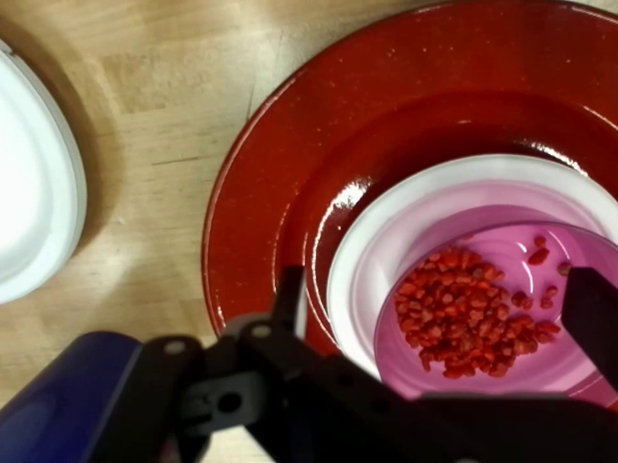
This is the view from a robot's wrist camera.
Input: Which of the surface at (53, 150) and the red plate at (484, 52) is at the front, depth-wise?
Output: red plate at (484, 52)
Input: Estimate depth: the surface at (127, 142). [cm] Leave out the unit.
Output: 23.7
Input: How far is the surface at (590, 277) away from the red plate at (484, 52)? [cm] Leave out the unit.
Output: 10.0
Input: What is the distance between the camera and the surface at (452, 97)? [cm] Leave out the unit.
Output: 20.1
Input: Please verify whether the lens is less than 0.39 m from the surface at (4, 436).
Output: Yes.
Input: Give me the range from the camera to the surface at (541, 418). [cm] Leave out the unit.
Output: 8.5
